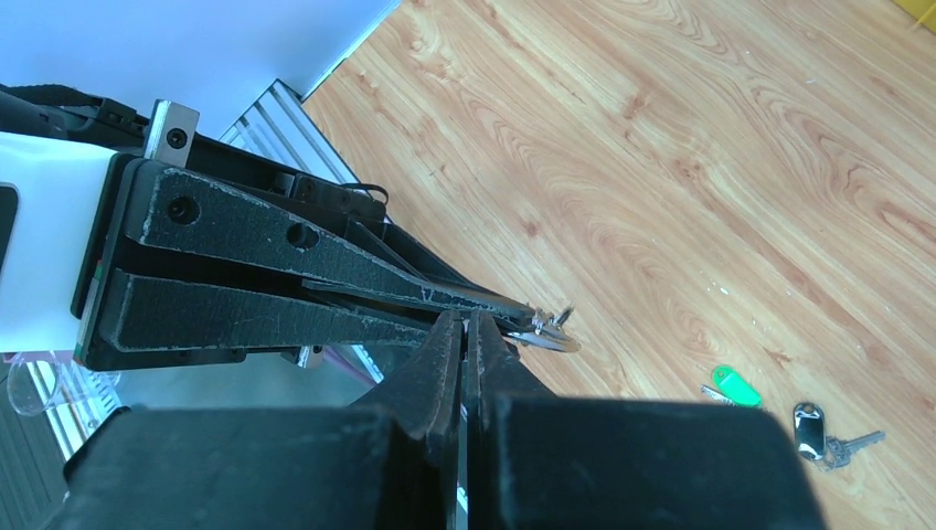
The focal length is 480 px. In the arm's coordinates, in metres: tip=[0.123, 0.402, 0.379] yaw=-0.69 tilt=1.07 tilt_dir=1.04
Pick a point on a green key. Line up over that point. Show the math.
Green key: pixel (730, 381)
Spot straight below the gripper: (565, 336)
Error right in the picture ≈ 0.150 m
Error up in the picture ≈ -0.043 m
Picture right, in the arm's axes = (cos(yaw), sin(yaw)) = (cos(-0.69), sin(-0.69)) = (0.771, -0.637)
Picture up, in the arm's axes = (-sin(yaw), cos(yaw)) = (0.637, 0.771)
Move = error right × picture right + error up × picture up = 0.150 × (0.771, -0.637) + (-0.043) × (0.637, 0.771) = (0.088, -0.129) m
New position = tip + move = (0.123, 0.402) + (0.088, -0.129) = (0.211, 0.273) m
Distance to move = √(0.088² + (-0.129)²) = 0.156 m
Lined up before moving (within 0.02 m)? 0.156 ≥ 0.02, so no
